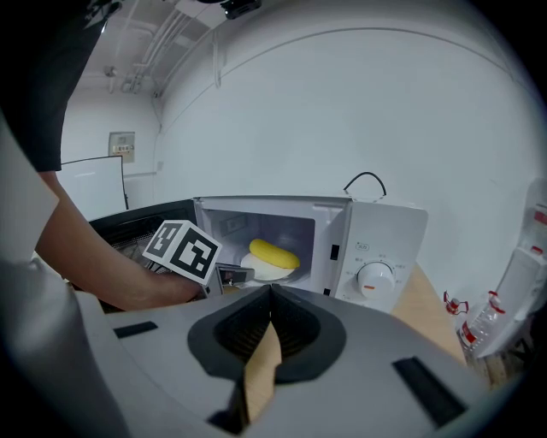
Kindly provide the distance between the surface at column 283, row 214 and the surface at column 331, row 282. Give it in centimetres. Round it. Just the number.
12
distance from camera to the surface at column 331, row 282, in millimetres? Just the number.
166
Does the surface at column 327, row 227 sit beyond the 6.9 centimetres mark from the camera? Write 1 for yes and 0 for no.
1
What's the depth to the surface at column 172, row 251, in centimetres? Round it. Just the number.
12
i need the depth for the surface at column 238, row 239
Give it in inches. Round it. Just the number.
18
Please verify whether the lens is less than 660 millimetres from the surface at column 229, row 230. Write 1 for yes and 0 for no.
1
